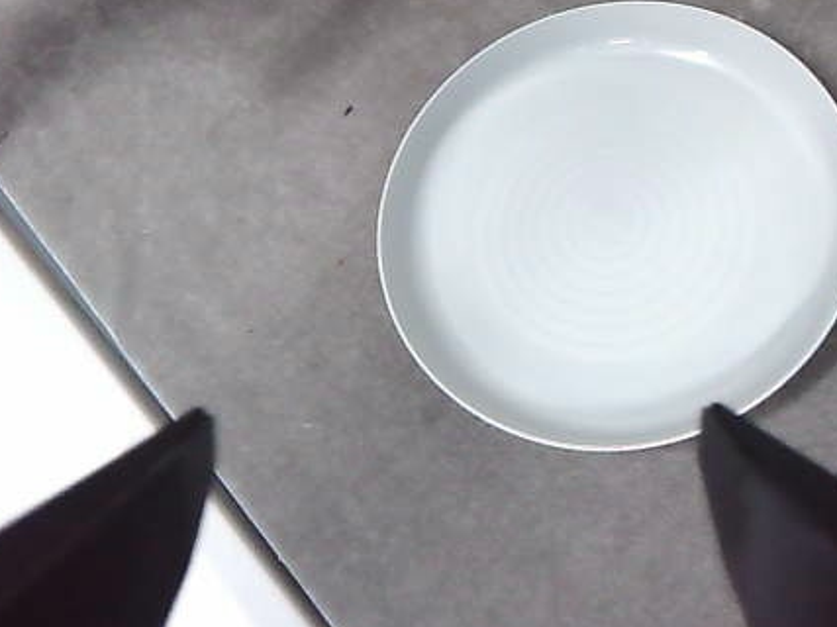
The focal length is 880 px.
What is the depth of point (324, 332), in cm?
37.9
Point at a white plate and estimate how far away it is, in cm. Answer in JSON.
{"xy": [622, 230], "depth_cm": 34.9}
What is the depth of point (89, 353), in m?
0.419
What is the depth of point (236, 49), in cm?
45.8
